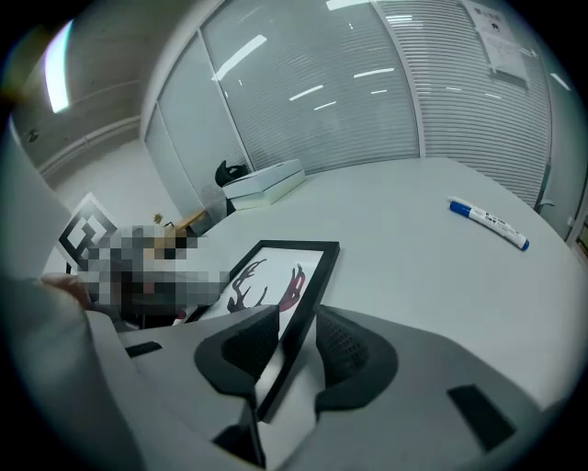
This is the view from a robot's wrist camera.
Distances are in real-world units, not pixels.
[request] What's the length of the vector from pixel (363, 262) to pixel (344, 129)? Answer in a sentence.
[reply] Taking depth into account, pixel (363, 262) and pixel (344, 129) are 79.5 centimetres apart.
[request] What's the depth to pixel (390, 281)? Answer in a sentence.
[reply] Relative to the camera, pixel (390, 281) sits at a depth of 12.8 centimetres.
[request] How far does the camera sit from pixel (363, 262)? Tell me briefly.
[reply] Along the camera's viewing axis, pixel (363, 262) is 16.2 centimetres out.
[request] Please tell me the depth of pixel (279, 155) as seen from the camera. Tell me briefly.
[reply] The depth of pixel (279, 155) is 88.6 centimetres.
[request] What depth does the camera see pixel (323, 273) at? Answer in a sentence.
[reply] From the look of it, pixel (323, 273) is 15.6 centimetres from the camera.
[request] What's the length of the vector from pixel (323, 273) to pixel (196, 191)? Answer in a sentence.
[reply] Measured in 3D, the distance from pixel (323, 273) to pixel (196, 191) is 211.1 centimetres.
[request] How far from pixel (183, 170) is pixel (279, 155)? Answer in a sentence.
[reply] In the real scene, pixel (279, 155) and pixel (183, 170) are separated by 157.0 centimetres, point to point.
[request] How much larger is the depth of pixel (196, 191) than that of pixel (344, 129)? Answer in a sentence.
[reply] The depth of pixel (196, 191) exceeds that of pixel (344, 129) by 97.3 centimetres.
